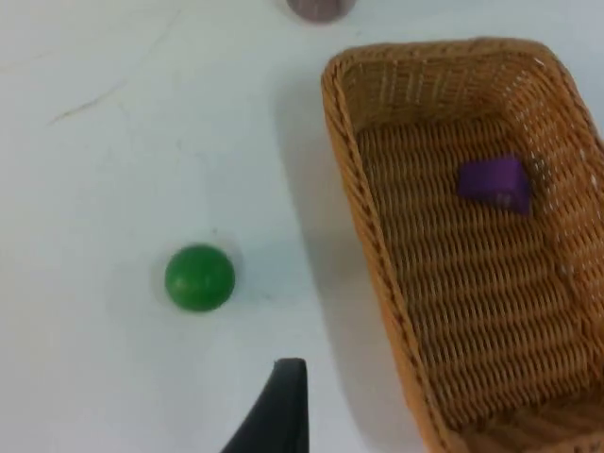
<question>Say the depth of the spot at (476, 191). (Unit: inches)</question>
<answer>Around 17.6in.</answer>
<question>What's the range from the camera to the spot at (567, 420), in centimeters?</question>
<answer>Approximately 37.2cm.</answer>
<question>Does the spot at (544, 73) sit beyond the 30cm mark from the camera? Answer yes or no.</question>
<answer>yes</answer>
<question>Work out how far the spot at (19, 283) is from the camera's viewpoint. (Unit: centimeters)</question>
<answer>I'd say 37.1cm.</answer>
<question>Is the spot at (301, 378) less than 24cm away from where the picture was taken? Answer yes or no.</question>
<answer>yes</answer>
